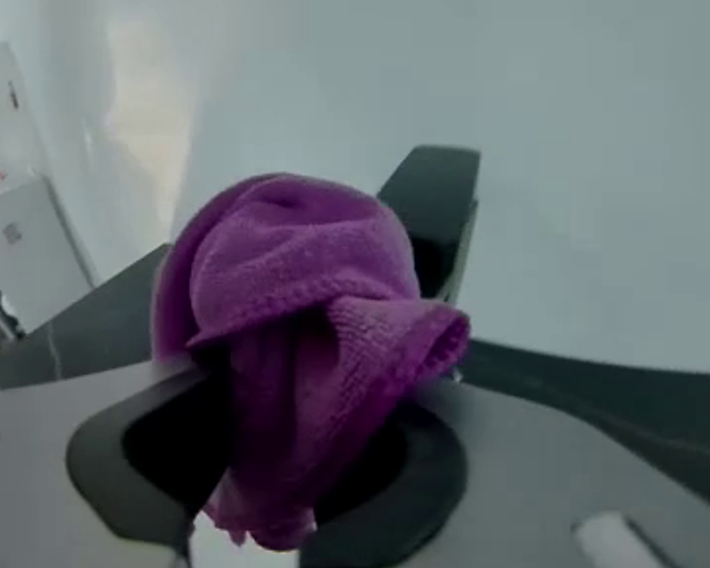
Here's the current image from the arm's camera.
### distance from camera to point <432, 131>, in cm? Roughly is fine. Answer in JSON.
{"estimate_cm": 20}

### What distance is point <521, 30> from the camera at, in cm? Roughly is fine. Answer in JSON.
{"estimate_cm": 14}

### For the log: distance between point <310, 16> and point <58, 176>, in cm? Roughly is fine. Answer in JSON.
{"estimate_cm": 80}

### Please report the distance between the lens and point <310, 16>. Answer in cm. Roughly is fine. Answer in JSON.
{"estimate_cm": 16}

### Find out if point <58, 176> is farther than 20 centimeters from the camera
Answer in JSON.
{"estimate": true}

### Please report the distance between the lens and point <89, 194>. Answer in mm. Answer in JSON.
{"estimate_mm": 454}

